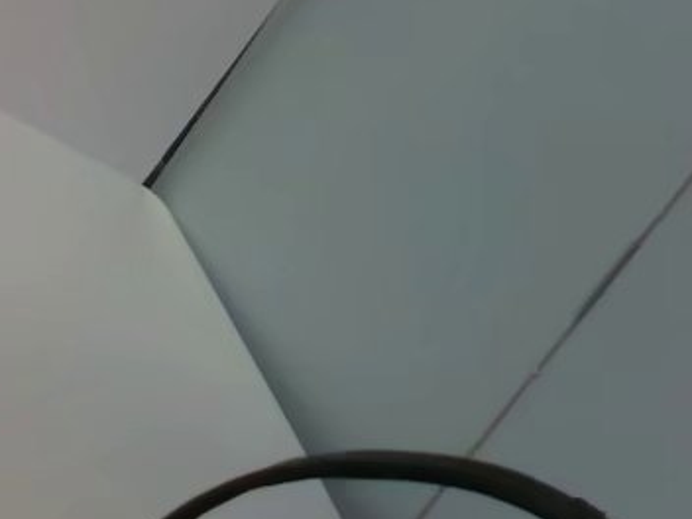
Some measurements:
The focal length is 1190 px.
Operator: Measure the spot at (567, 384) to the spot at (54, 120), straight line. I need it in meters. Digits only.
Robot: 0.424
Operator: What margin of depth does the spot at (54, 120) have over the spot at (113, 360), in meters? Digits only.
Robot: 0.222
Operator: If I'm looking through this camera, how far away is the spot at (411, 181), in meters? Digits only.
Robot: 0.665
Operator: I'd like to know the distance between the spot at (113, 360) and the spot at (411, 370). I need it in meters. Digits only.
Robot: 0.149
